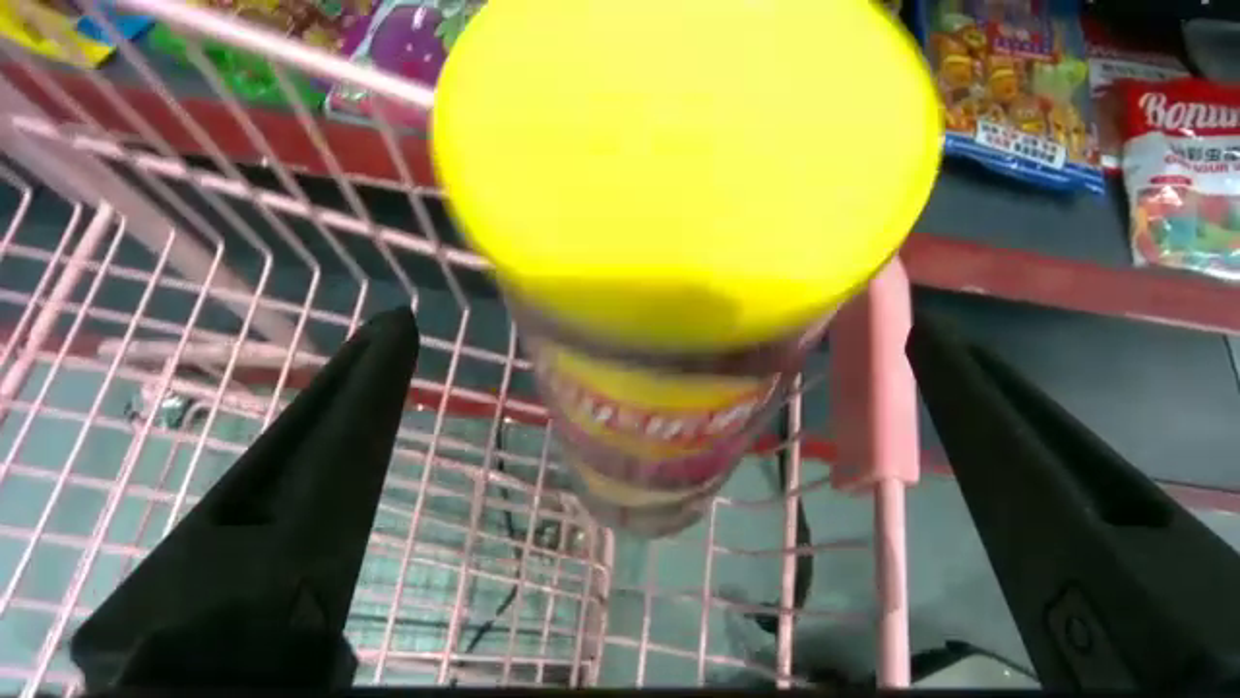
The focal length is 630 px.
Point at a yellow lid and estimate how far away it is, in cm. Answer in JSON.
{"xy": [686, 142], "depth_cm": 8.4}
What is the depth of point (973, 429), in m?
0.103
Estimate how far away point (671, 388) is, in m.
0.099
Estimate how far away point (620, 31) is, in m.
0.090
